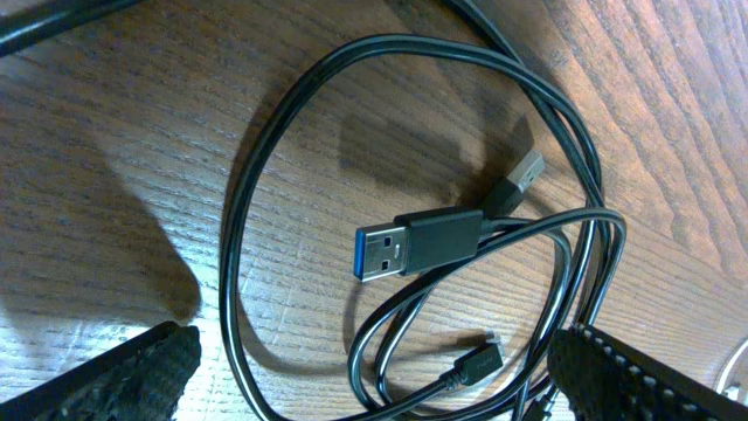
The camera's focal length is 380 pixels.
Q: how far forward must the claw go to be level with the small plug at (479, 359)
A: Estimated 42 millimetres.
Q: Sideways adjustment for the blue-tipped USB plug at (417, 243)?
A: Something like 11 millimetres right.
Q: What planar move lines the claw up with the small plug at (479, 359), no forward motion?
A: 43 millimetres right and 51 millimetres down in the tool frame.
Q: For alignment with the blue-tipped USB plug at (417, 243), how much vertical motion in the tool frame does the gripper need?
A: The blue-tipped USB plug at (417, 243) is 24 millimetres up.
